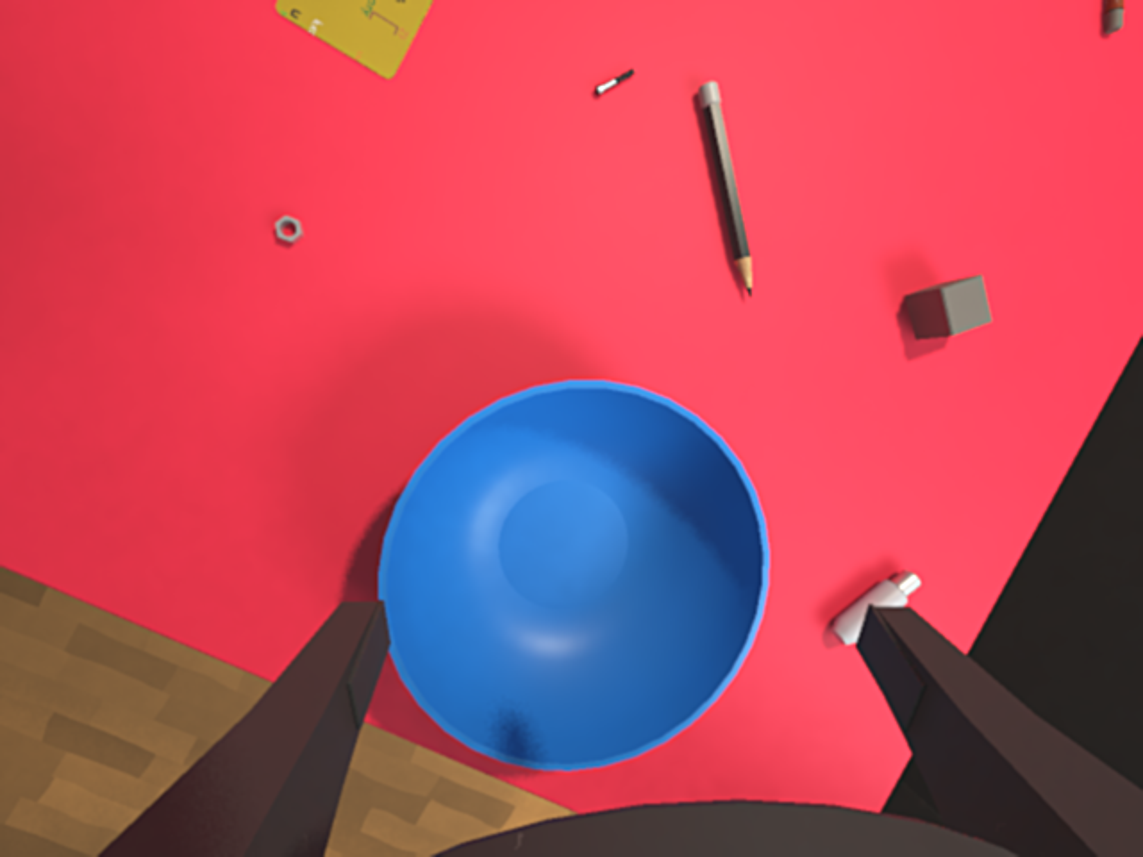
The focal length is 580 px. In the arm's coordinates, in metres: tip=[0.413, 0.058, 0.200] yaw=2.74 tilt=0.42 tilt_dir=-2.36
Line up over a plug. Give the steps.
Plug: at (877, 595)
Spot straight below the gripper: (529, 481)
Gap right in the picture ≈ 0.190 m
Gap up in the picture ≈ -0.065 m
Picture right, in the arm's axes = (cos(yaw), sin(yaw)) = (cos(2.74), sin(2.74)) = (-0.920, 0.391)
Picture up, in the arm's axes = (-sin(yaw), cos(yaw)) = (-0.391, -0.920)
Move = gap right * picture right + gap up * picture up = 0.190 * (-0.920, 0.391) + (-0.065) * (-0.391, -0.920) = (-0.149, 0.134) m
Goal = tip + move = (0.413, 0.058) + (-0.149, 0.134) = (0.264, 0.192) m
Length of the move = sqrt((-0.149)^2 + 0.134^2) = 0.200 m
Lined up before the move (within 0.02 m)? 0.200 >= 0.02, so no
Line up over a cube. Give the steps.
Cube: at (949, 307)
Spot straight below the gripper: (529, 481)
Gap right in the picture ≈ 0.210 m
Gap up in the picture ≈ 0.089 m
Picture right, in the arm's axes = (cos(yaw), sin(yaw)) = (cos(2.74), sin(2.74)) = (-0.920, 0.391)
Picture up, in the arm's axes = (-sin(yaw), cos(yaw)) = (-0.391, -0.920)
Move = gap right * picture right + gap up * picture up = 0.210 * (-0.920, 0.391) + 0.089 * (-0.391, -0.920) = (-0.228, 0.000) m
Goal = tip + move = (0.413, 0.058) + (-0.228, 0.000) = (0.185, 0.058) m
Length of the move = sqrt((-0.228)^2 + 0.000^2) = 0.228 m
Lined up before the move (within 0.02 m)? 0.228 >= 0.02, so no
